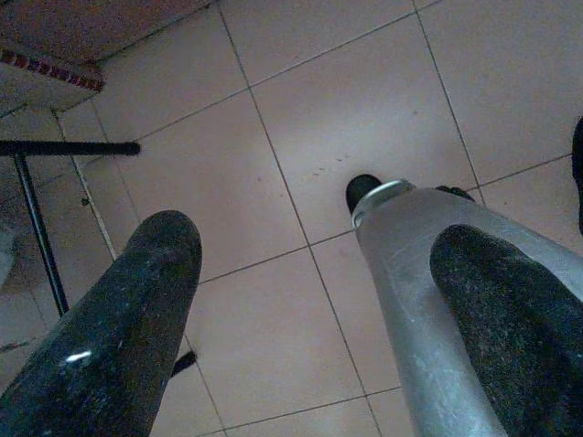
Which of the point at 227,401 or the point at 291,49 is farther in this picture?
the point at 227,401

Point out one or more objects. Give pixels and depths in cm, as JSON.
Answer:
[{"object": "tiled floor", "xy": [301, 109], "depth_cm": 59.9}]

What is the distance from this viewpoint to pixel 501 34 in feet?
1.767

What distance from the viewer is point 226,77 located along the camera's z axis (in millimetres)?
614

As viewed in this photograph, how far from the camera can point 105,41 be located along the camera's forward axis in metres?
0.622

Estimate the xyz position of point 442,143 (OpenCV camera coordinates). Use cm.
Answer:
(23.2, -11.5, 56.9)

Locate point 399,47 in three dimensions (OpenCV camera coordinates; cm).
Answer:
(16.5, -26.0, 56.3)

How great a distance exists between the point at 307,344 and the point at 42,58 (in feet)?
2.017

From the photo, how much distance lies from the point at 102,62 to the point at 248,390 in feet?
2.118

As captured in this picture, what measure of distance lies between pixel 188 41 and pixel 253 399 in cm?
64.0

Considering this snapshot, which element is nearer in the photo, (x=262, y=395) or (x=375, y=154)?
(x=375, y=154)

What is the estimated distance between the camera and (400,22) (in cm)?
55.8

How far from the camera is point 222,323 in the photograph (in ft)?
2.215

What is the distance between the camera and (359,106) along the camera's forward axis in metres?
0.583

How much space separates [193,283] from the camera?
9.7 cm

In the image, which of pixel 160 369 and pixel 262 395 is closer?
pixel 160 369

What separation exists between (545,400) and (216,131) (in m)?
0.618

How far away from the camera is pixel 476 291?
0.258ft
